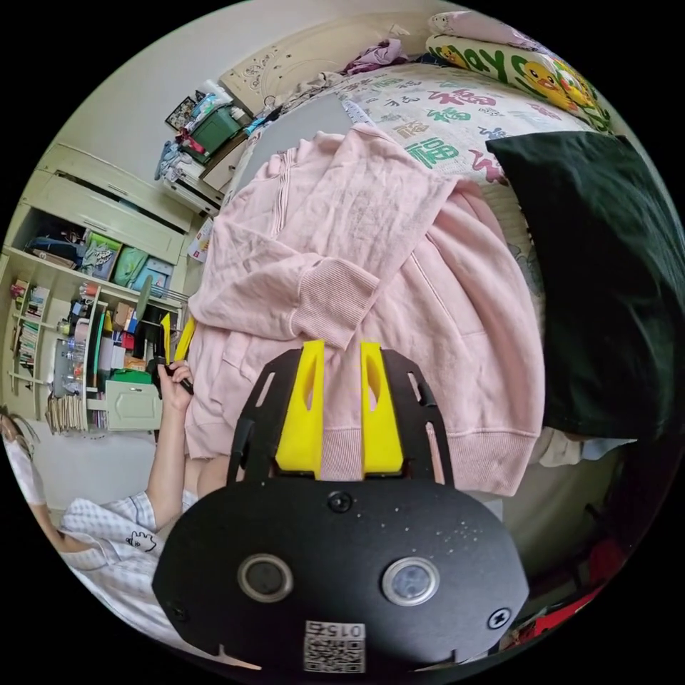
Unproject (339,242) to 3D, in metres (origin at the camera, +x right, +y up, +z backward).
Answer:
(-0.007, 0.166, -0.294)

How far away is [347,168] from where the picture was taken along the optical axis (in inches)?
12.36

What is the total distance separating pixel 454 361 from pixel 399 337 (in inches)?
2.71

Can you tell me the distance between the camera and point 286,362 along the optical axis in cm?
9.9

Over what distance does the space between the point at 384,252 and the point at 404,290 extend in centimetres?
6.2

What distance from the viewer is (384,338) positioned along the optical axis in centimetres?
23.5

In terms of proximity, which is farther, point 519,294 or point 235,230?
point 235,230

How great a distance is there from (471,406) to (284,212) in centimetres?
49.2

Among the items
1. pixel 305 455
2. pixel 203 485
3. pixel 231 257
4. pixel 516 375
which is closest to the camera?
pixel 305 455

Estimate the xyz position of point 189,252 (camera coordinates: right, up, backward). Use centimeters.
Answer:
(-166.0, 101.8, -163.1)

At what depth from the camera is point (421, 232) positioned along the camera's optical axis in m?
0.229

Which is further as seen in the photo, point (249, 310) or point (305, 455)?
point (249, 310)

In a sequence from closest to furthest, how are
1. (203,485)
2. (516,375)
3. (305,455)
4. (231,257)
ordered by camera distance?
1. (305,455)
2. (516,375)
3. (203,485)
4. (231,257)

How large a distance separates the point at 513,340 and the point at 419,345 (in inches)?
4.21

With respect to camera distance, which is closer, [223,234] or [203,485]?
[203,485]

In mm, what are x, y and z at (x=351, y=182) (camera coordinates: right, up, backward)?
(14, 314, -307)

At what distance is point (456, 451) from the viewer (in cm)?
18.4

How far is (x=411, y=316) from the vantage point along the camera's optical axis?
228 mm

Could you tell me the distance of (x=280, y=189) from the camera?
400 mm

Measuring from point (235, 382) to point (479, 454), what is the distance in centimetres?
38.4

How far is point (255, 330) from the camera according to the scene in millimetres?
324

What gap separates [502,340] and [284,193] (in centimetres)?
52.7

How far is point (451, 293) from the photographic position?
0.212 meters
